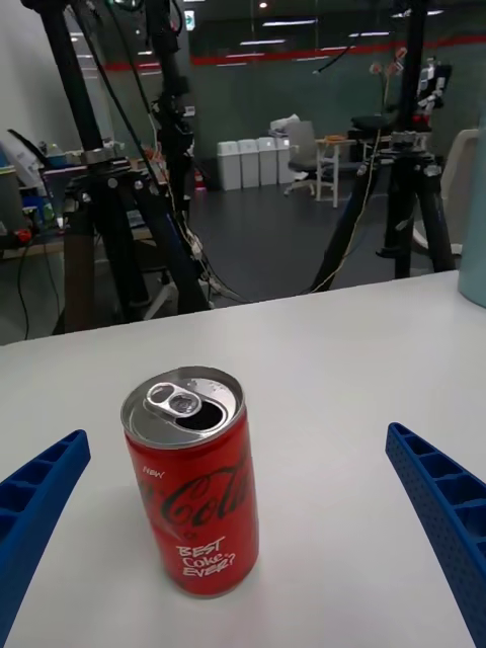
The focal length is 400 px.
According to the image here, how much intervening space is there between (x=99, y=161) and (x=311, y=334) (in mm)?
429

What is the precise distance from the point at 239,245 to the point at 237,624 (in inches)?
145.27

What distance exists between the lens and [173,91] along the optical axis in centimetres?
63.4

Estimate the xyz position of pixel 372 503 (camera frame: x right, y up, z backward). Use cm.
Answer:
(7.5, -10.2, -22.6)

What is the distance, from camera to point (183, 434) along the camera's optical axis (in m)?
0.15

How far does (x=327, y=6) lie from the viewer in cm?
608.2

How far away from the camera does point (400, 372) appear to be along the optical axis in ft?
1.11

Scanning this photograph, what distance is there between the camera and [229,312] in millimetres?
479

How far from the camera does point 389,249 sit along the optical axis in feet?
2.91

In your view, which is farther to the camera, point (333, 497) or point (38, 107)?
point (38, 107)

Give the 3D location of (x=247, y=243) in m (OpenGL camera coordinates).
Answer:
(0.062, 0.791, -3.799)

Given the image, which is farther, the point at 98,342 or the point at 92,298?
the point at 92,298

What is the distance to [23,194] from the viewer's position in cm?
159.4

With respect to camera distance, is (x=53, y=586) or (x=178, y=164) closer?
(x=53, y=586)

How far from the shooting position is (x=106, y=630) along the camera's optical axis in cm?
18.1

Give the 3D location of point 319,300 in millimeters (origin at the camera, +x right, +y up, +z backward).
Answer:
(97, 32, -489)

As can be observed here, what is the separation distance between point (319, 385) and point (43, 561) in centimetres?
22.5

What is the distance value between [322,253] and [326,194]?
2.60 metres

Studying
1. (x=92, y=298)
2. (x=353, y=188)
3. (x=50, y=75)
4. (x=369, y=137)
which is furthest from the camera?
(x=369, y=137)

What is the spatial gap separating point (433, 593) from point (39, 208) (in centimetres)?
170.6

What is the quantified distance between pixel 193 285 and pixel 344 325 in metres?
0.34

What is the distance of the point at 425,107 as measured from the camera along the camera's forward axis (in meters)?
5.16

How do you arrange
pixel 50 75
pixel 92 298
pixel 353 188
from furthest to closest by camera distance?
pixel 50 75 → pixel 353 188 → pixel 92 298
